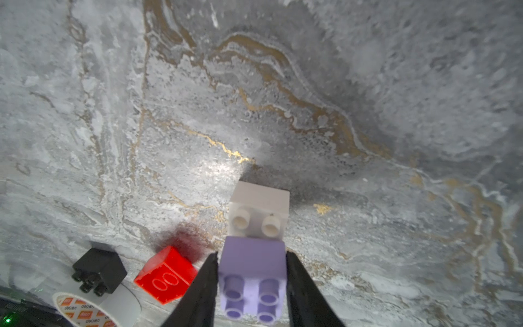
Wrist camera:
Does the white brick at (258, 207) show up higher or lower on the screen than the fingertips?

Higher

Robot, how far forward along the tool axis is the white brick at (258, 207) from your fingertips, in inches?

Around 0.5 in

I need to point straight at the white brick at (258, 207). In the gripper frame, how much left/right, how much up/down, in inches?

Right: 0.1 in, then up: 1.0 in

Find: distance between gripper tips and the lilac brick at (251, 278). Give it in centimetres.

Around 1.6 cm

